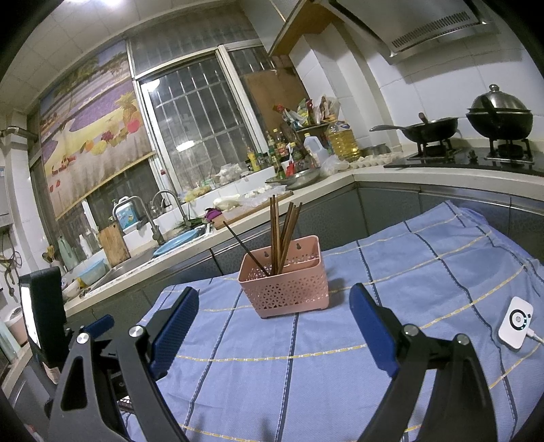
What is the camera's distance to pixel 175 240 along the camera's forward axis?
1.068m

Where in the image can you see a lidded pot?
[498,117]

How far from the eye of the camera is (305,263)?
403 mm

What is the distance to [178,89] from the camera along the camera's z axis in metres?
1.260

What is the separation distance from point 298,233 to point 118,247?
3.838 feet

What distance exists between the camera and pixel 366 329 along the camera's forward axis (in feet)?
0.301

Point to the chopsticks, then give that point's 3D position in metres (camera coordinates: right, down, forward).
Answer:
(279, 235), at (0.012, 0.005, 0.429)

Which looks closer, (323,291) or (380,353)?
(380,353)

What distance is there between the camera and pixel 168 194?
127.4 centimetres

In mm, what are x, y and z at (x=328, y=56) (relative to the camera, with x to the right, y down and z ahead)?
(381, -1209, 1019)

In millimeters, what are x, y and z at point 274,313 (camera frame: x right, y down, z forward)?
(3, 168, 410)

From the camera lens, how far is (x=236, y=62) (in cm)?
130.3

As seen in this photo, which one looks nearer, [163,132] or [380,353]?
[380,353]

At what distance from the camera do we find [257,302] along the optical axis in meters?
0.403

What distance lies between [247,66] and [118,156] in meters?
1.257

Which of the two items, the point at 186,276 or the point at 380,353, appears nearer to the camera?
the point at 380,353

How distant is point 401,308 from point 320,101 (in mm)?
1360

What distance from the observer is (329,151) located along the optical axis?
3.890 ft

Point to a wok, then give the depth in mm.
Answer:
[432,131], 577 mm

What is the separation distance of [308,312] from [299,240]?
149 millimetres
